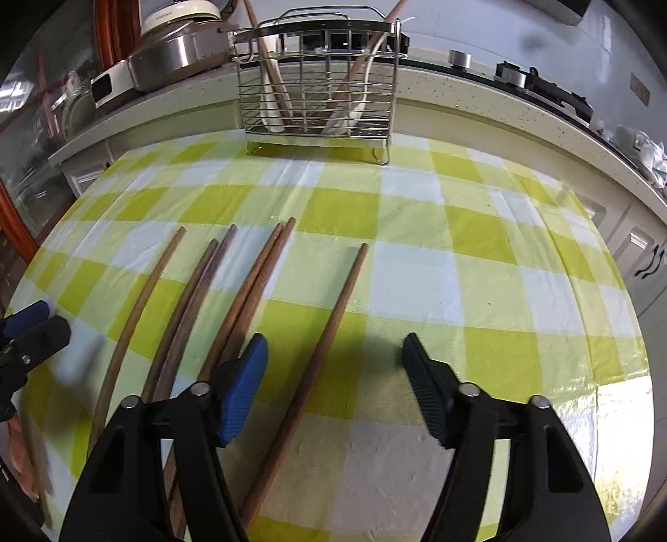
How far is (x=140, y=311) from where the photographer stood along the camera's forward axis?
0.14 meters

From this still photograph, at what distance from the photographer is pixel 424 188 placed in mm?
217

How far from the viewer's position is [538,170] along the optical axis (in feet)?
0.89

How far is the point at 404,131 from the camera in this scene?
0.29 metres

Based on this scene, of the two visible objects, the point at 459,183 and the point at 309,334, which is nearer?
the point at 309,334

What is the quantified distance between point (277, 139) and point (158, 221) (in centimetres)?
14.2

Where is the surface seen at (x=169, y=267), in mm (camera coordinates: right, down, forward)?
(-122, -6, 162)

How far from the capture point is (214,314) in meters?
0.14

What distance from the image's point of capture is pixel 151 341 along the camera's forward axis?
125mm

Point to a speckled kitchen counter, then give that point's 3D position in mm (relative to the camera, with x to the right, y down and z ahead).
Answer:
[479,96], at (170, -211, 212)

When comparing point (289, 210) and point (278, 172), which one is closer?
point (289, 210)

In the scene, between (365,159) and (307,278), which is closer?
(307,278)

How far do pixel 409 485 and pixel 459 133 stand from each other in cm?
36.4

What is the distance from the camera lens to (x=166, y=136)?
1.122 ft

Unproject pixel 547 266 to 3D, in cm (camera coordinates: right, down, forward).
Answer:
(17.8, -0.8, 16.1)

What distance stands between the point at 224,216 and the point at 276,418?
16.0 centimetres

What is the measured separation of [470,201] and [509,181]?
102 mm

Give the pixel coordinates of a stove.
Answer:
[542, 87]

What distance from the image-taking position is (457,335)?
130mm

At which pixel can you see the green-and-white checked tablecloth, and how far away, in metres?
[458,271], 0.157 metres

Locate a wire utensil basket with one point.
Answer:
(316,96)
